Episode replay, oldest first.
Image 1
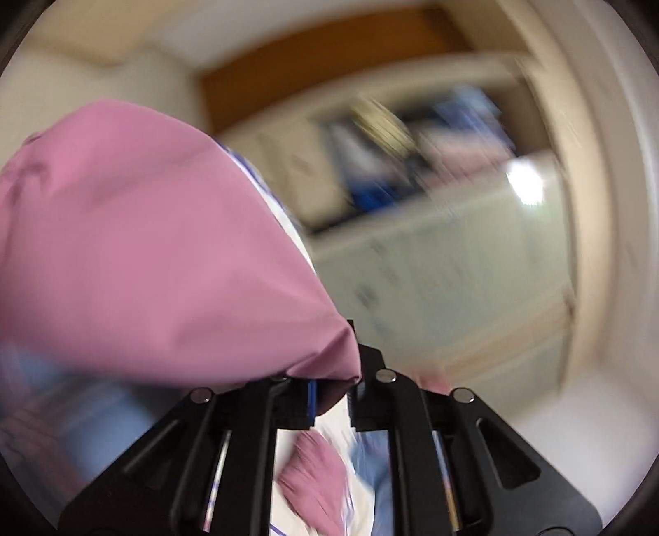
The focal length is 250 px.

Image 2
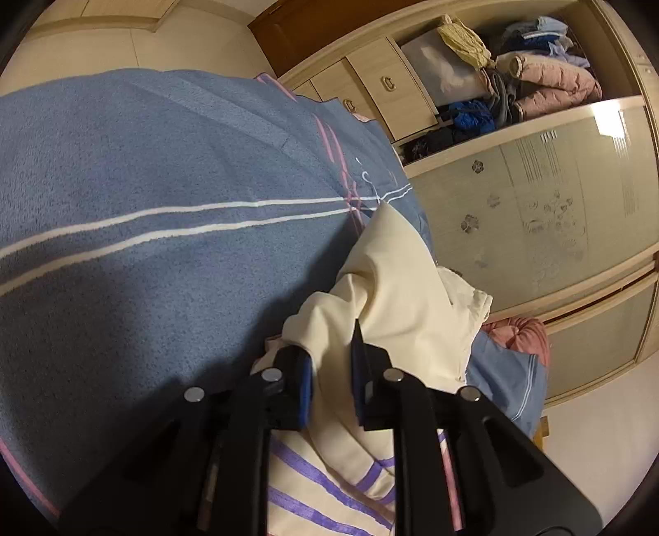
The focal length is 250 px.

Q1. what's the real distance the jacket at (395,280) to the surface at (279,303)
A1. 7.2 centimetres.

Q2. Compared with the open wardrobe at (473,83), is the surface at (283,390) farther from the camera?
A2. Nope.

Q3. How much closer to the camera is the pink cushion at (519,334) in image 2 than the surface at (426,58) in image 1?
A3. 36.2 centimetres.

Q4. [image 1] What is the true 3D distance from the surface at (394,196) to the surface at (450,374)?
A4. 102.9 centimetres.

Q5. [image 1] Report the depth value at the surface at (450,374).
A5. 123.5 centimetres.

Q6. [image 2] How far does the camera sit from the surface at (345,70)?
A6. 82.6 centimetres.

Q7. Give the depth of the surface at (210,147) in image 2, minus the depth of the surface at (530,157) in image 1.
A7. -87.8 centimetres.

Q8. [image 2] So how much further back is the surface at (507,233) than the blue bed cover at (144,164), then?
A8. 76.2 centimetres.

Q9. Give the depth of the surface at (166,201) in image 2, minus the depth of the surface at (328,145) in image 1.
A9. -92.9 centimetres.

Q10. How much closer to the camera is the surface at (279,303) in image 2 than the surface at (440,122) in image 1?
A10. 93.5 centimetres.

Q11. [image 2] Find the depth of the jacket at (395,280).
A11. 15.5 centimetres.

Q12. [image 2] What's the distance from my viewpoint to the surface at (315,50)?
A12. 112.9 centimetres.

